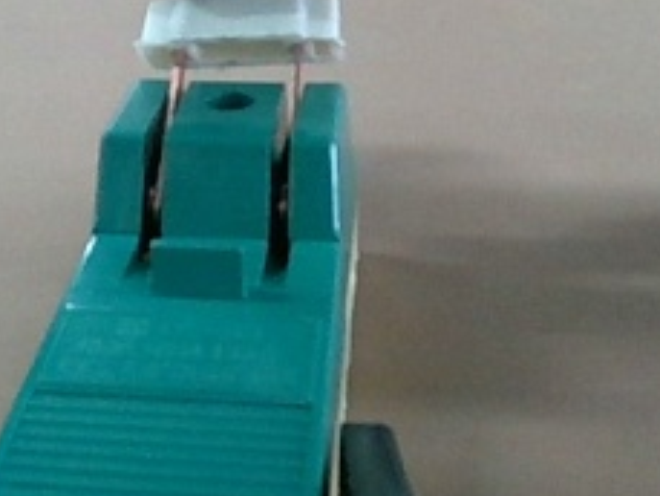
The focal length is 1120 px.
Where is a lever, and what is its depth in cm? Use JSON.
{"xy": [234, 18], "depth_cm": 21.8}
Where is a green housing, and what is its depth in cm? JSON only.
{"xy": [188, 382], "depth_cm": 15.4}
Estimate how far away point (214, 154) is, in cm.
18.6
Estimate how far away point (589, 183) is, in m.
0.276
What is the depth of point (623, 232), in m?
0.254
